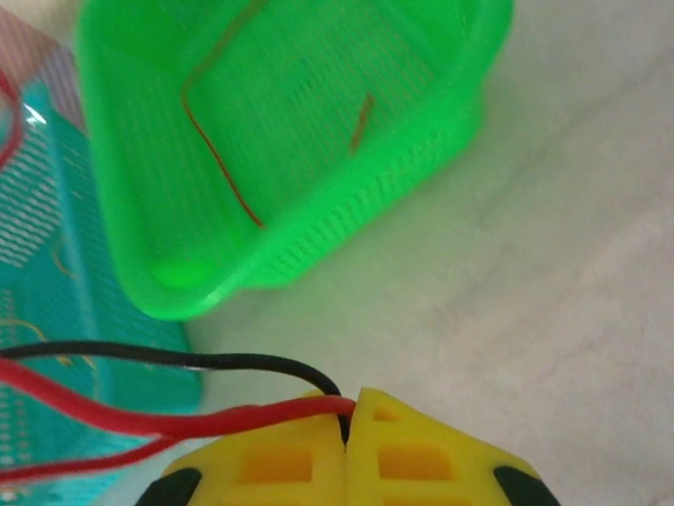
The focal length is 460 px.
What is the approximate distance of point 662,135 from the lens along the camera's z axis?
0.23 metres

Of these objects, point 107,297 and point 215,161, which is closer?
point 107,297

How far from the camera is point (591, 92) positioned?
25.4cm

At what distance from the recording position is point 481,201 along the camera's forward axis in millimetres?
271

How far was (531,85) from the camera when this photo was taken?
27.3 cm

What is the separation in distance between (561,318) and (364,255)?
0.12 m

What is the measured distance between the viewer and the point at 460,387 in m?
0.25

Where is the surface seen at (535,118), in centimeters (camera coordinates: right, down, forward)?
(11.6, -7.9, 26.6)

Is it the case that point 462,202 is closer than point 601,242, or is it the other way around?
point 601,242

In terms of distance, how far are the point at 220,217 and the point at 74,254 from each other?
0.11m

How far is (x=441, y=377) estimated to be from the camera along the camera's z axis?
25.8 cm

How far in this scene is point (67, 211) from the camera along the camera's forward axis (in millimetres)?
312

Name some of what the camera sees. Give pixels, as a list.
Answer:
- black strand [144, 354]
- red cable [238, 419]
- thin reddish-brown cable [220, 160]

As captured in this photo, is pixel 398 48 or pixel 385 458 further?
pixel 398 48

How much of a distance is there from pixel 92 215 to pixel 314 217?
0.21 meters

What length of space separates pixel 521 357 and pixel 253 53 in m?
0.34

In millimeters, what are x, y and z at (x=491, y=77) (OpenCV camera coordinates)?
(97, -111, 288)

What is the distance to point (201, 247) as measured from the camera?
323 millimetres
